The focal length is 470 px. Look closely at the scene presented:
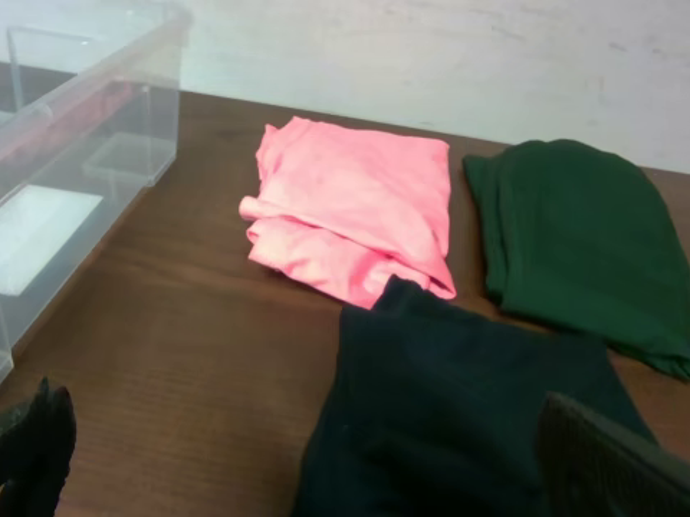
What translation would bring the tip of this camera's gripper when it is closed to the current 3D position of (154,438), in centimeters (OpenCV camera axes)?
(-9.1, 6.0, 14.1)

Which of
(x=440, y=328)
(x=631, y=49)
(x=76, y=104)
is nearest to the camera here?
(x=76, y=104)

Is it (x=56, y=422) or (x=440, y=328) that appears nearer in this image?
(x=56, y=422)

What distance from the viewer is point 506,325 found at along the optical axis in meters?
0.32

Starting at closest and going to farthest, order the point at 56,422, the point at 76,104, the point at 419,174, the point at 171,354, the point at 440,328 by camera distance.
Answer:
1. the point at 56,422
2. the point at 76,104
3. the point at 171,354
4. the point at 440,328
5. the point at 419,174

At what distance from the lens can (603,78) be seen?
56.1cm

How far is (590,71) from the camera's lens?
556mm

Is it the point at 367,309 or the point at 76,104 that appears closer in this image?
the point at 76,104

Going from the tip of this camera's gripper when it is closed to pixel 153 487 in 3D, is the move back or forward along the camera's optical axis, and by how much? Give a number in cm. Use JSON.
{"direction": "forward", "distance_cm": 12.3}

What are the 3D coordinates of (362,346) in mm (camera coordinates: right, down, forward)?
(10, 52, 279)

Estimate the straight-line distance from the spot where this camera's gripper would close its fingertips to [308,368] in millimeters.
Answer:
195

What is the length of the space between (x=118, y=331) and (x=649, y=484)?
28.3 centimetres

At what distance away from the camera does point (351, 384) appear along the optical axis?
25.8 cm

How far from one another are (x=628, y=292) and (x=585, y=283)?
0.03m

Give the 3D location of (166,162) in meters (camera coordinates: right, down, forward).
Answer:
(-0.167, -0.089, 0.420)

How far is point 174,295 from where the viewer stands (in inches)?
12.32

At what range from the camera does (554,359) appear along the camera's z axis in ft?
0.97

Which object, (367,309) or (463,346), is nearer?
(463,346)

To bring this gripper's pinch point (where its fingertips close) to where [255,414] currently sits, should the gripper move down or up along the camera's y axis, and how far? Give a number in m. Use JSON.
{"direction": "down", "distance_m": 0.053}

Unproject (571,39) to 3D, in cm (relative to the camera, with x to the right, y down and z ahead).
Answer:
(25.0, -24.4, 53.7)

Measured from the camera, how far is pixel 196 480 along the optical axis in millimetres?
223

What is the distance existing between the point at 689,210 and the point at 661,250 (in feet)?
0.67

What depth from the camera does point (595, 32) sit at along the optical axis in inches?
20.94

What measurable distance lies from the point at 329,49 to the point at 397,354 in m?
0.42

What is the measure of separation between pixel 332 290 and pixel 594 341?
170 millimetres

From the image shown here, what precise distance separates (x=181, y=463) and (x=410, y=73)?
0.50 metres

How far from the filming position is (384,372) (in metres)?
0.26
